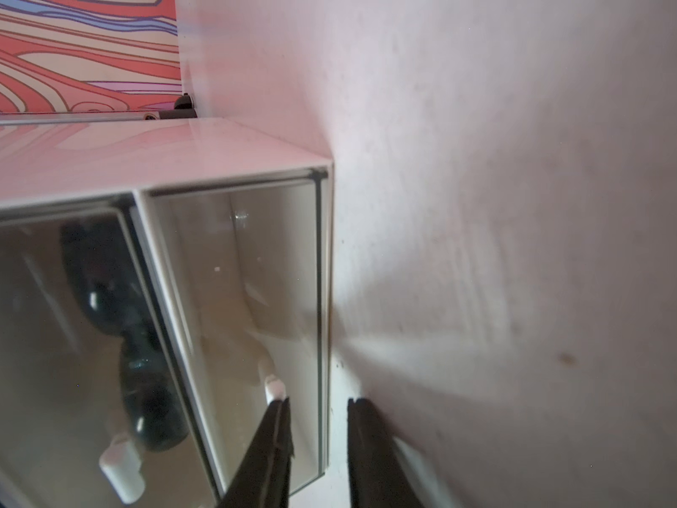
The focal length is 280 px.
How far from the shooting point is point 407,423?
0.077 metres

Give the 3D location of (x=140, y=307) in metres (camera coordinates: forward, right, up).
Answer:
(0.072, -0.051, -0.013)

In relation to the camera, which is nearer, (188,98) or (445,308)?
(445,308)

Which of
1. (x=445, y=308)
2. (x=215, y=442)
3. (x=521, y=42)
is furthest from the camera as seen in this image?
(x=215, y=442)

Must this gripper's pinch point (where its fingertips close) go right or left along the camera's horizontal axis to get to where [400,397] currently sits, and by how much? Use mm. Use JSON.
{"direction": "right", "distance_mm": 20}

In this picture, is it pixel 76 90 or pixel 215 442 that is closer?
pixel 215 442

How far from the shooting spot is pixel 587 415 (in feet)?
0.127

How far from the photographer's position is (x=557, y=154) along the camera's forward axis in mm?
36

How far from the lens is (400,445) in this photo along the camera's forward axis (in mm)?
83

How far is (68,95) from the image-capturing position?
44.1 cm

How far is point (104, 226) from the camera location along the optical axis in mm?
62

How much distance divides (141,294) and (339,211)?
57 mm

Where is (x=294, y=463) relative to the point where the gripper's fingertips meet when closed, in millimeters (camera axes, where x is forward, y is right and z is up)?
(36, -17, -40)

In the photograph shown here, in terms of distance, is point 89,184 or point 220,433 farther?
point 220,433

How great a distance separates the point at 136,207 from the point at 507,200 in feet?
0.241

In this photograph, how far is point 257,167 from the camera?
7.5 centimetres

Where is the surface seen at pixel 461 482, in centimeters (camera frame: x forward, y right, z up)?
(6.3, 2.7, -4.6)

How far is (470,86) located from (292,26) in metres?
0.067

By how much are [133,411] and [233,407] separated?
0.030 meters

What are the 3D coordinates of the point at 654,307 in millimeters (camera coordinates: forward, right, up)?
(31, 33, -5)

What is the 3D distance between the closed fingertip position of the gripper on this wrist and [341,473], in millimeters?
58

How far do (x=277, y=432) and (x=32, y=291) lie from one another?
6.6 cm

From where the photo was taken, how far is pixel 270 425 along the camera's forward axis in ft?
0.259

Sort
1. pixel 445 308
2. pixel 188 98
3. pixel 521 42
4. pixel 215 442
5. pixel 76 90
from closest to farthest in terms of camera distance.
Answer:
1. pixel 521 42
2. pixel 445 308
3. pixel 215 442
4. pixel 188 98
5. pixel 76 90

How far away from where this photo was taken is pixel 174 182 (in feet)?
0.215

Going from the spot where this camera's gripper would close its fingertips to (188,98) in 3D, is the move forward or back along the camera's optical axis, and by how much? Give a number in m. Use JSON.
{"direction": "forward", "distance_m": 0.255}

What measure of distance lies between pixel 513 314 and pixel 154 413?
0.327 feet
